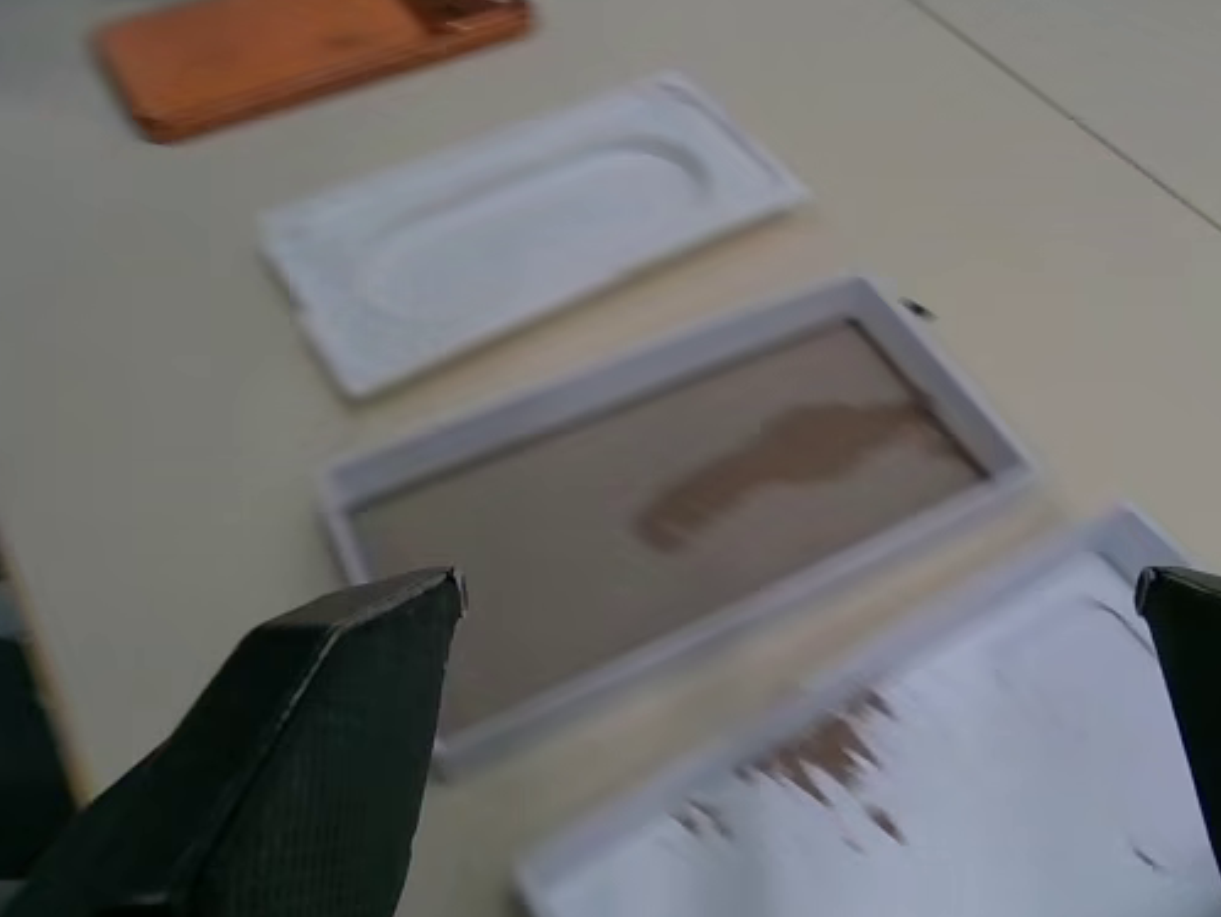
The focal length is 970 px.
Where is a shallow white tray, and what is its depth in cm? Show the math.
Position in the image: (447, 251)
Endpoints: (297, 313), (732, 120)
Span in pixels = sqrt((732 - 297)^2 + (313 - 120)^2) = 476 px
Real span: about 19.2 cm
Distance from the camera = focal length * real span / span in pixels = 970 * 19.2 / 476 = 39.1 cm
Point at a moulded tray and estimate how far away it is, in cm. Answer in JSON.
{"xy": [638, 508], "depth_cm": 29.4}
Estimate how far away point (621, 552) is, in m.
0.28
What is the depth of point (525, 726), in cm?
25.4
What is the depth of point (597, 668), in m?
0.26
